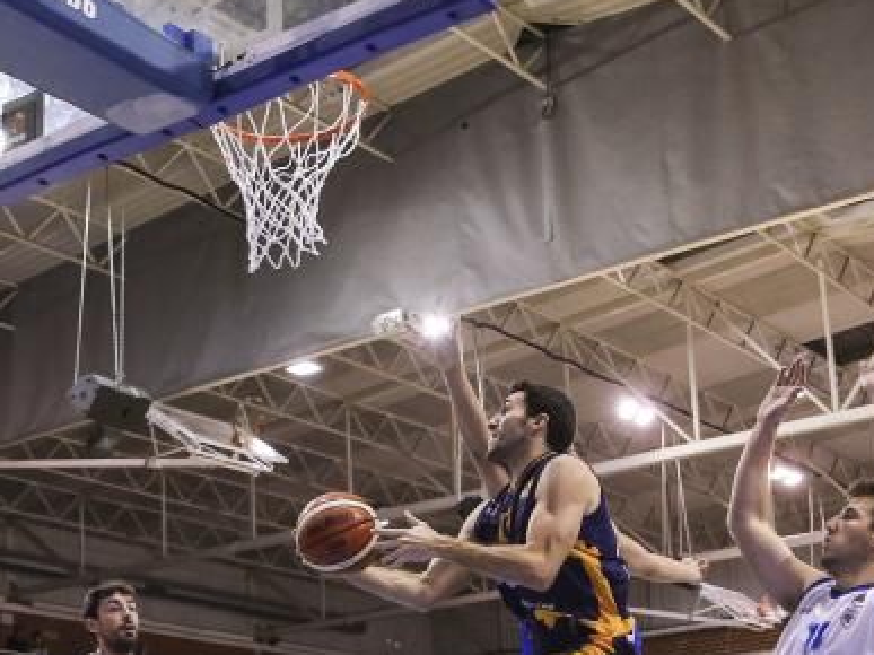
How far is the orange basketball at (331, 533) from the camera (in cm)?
518.4
